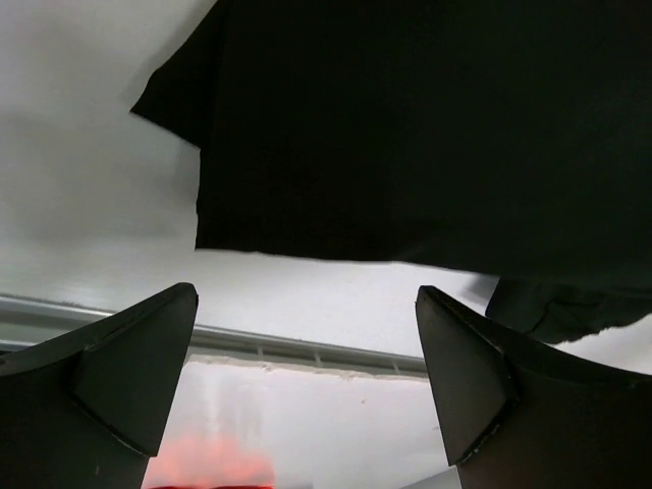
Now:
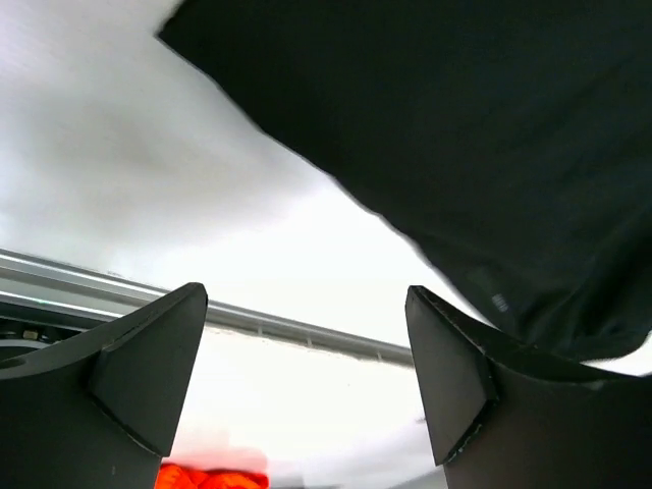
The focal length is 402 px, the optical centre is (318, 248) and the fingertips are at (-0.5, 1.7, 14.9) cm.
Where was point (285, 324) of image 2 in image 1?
[289, 342]
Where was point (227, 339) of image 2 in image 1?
[223, 363]
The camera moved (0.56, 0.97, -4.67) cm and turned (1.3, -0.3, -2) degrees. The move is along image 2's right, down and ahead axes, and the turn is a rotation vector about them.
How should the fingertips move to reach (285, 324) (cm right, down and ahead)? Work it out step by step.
Match in image 1: (289, 342)
Lens distortion: small
With the camera's turn undone = (289, 342) rotated by (-1.3, 0.3, 2) degrees = (288, 351)
Disparity in y = 351 - 324 = 27 px
Pixels from centre = 351 - 248 = 103 px
Depth = (focal length * move down - pixels from centre * move ahead) / disparity = (402 * 0.97 - 103 * (-4.67)) / 27 = (389.94 - (-481.01)) / 27 = 870.95 / 27 = 32.3 cm
Right of the camera = (x - centre x) * depth / focal length = (285 - 318) * 32.3 / 402 = -2.7 cm
Down from the camera = (y - centre y) * depth / focal length = (324 - 248) * 32.3 / 402 = 6.1 cm
From the fingertips = (right, down, depth) - fingertips = (-2.7, 6.1, 32.3) - (-0.5, 1.7, 14.9) = (-2.2, 4.4, 17.4) cm
Would the fingertips close on that exact spot? no
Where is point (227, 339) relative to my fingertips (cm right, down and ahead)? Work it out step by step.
Match in image 1: (223, 363)
Lens distortion: small
With the camera's turn undone = (223, 363) rotated by (-1.3, 0.3, 2) degrees = (220, 369)
Disparity in y = 369 - 339 = 30 px
Pixels from centre = 369 - 248 = 121 px
Depth = (focal length * move down - pixels from centre * move ahead) / disparity = (402 * 0.97 - 121 * (-4.67)) / 30 = (389.94 - (-565.07)) / 30 = 955.01 / 30 = 31.8 cm
Right of the camera = (x - centre x) * depth / focal length = (227 - 318) * 31.8 / 402 = -7.2 cm
Down from the camera = (y - centre y) * depth / focal length = (339 - 248) * 31.8 / 402 = 7.2 cm
From the fingertips = (right, down, depth) - fingertips = (-7.2, 7.2, 31.8) - (-0.5, 1.7, 14.9) = (-6.7, 5.5, 16.9) cm
Would the fingertips close on that exact spot? no
